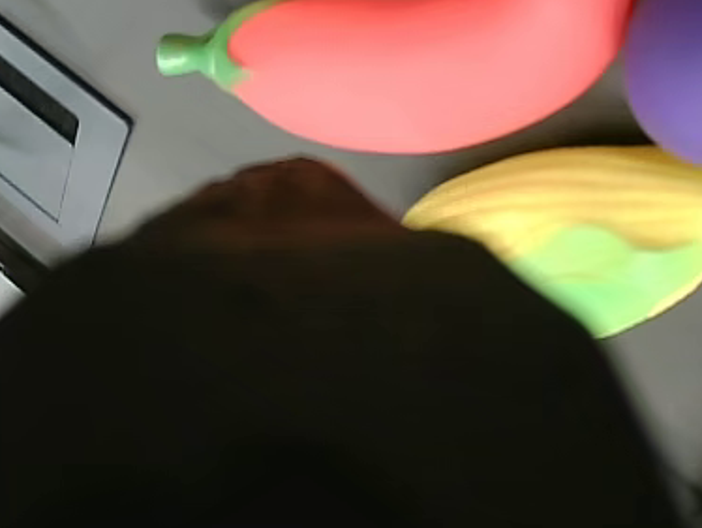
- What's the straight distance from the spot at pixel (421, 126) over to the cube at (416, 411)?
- This photo doesn't show any cube.
